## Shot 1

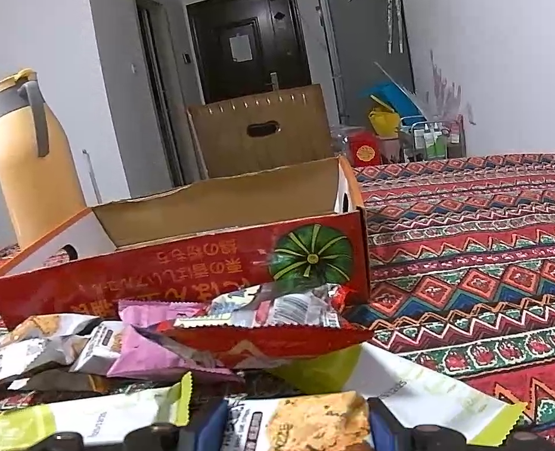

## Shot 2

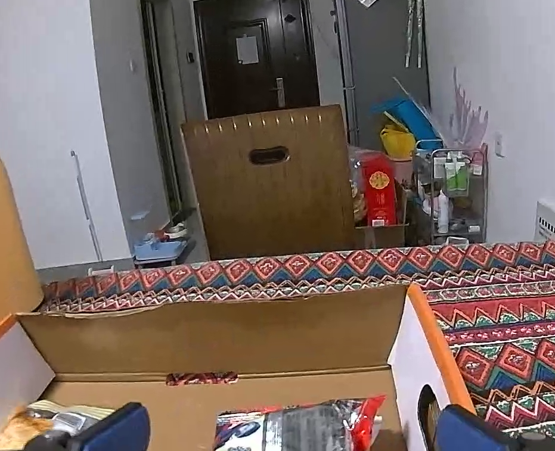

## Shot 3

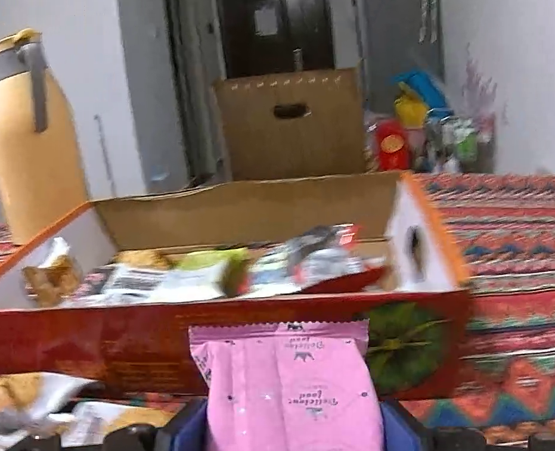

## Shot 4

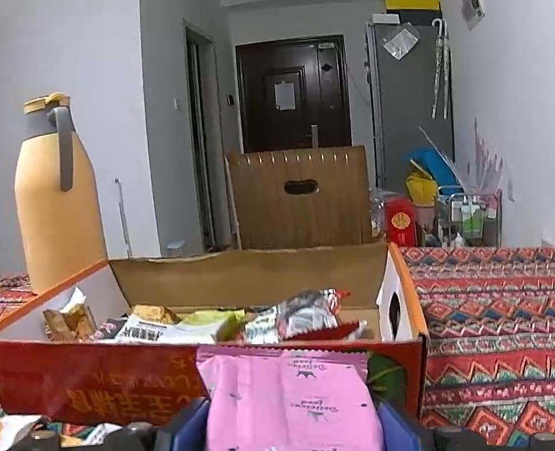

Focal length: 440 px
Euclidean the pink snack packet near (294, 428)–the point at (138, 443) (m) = 0.05
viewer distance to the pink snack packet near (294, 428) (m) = 0.11
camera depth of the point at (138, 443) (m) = 0.08
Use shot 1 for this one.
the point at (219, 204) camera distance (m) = 0.52
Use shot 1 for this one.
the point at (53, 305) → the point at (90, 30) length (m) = 2.78
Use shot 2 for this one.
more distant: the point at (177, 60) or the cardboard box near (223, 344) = point at (177, 60)
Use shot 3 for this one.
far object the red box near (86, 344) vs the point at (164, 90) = point at (164, 90)
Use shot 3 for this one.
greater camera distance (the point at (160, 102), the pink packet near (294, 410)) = point at (160, 102)
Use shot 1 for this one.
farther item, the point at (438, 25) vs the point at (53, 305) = point at (438, 25)
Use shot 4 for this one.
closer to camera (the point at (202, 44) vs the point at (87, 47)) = point at (87, 47)
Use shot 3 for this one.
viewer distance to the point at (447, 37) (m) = 2.48
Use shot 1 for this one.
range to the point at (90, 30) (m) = 2.53
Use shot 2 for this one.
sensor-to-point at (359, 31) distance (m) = 2.63
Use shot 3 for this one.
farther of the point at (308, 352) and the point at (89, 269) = point at (89, 269)
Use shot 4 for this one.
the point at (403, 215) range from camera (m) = 1.91
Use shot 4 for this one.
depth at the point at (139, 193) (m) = 2.84
